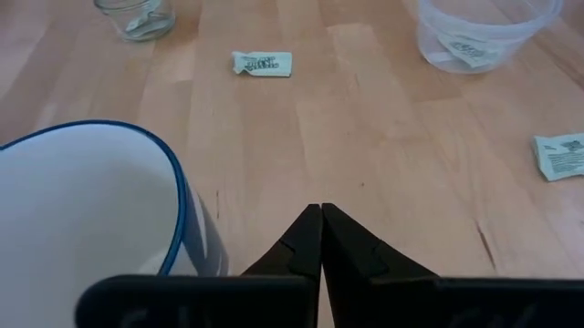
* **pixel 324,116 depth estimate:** 244 mm.
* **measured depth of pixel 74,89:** 289 mm.
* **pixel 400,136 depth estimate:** 227 mm.
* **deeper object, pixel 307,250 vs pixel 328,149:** Pixel 328,149.
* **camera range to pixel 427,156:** 215 mm.
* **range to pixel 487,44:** 225 mm.
